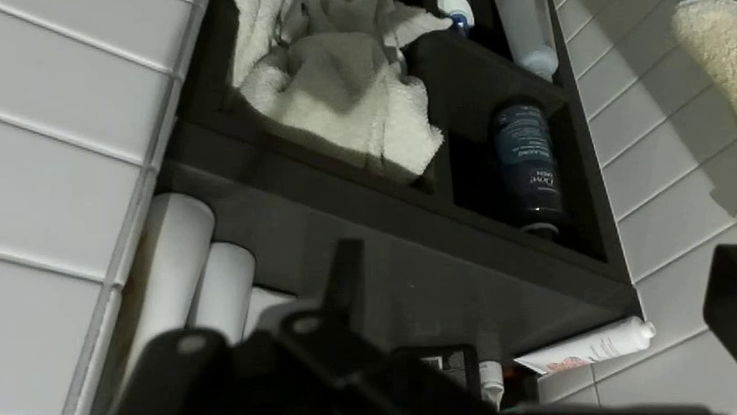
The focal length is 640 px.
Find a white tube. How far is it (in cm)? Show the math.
Position in the image: (586, 346)
Endpoints: (530, 369), (654, 327)
Size in the image = sqrt((654 - 530)**2 + (369 - 327)**2) = 131 px
Real size ~ 12.9 cm
Depth = focal length * real size / size in the image = 640 * 12.9 / 131 = 63.0 cm
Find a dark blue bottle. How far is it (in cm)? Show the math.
Position in the image: (526, 159)
Endpoints: (497, 177), (557, 165)
Size in the image = sqrt((557 - 497)**2 + (177 - 165)**2) = 61 px
Real size ~ 6.9 cm
Depth = focal length * real size / size in the image = 640 * 6.9 / 61 = 72.4 cm
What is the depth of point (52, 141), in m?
0.337
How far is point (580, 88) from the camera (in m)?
0.832
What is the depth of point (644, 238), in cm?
65.7
